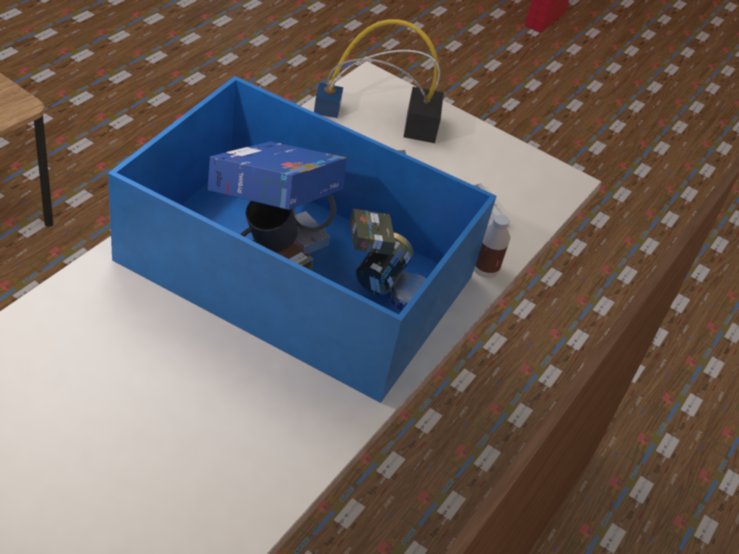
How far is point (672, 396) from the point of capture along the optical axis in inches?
122.93

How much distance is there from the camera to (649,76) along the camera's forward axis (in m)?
4.44

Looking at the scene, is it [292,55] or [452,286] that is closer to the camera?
[452,286]

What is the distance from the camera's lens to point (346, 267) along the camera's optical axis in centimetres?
204.7

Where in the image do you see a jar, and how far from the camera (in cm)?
(385, 267), 193.2 cm

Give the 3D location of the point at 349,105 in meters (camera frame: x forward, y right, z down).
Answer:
(2.449, -0.048, -0.414)

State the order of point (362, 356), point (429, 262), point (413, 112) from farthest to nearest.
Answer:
point (413, 112) → point (429, 262) → point (362, 356)

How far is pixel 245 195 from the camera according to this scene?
72.21 inches

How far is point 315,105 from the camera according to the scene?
7.825 ft

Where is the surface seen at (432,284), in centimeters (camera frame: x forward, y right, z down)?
(176.3, 11.0, 1.3)

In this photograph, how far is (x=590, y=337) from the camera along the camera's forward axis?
3.25 meters

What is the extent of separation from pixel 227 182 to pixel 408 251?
38.2 centimetres

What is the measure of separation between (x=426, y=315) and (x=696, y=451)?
150.1 cm

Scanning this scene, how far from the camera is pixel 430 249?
6.846ft

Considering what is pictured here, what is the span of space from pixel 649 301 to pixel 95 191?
6.911 feet

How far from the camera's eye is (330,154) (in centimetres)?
206.7

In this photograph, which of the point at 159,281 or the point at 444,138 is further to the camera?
the point at 444,138

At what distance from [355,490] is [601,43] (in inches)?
106.22
